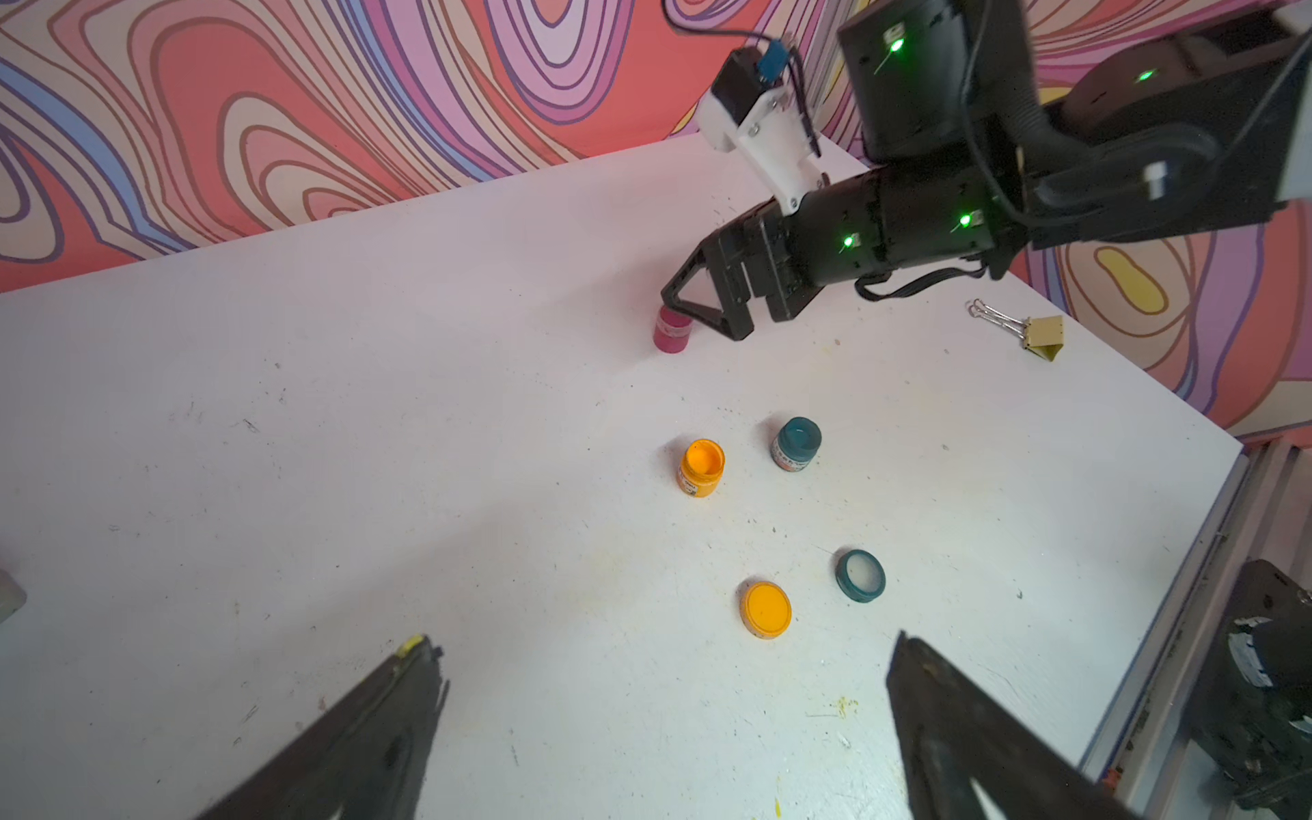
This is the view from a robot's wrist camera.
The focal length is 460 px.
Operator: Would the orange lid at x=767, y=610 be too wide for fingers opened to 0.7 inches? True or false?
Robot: true
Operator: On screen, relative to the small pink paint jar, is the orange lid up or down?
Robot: down
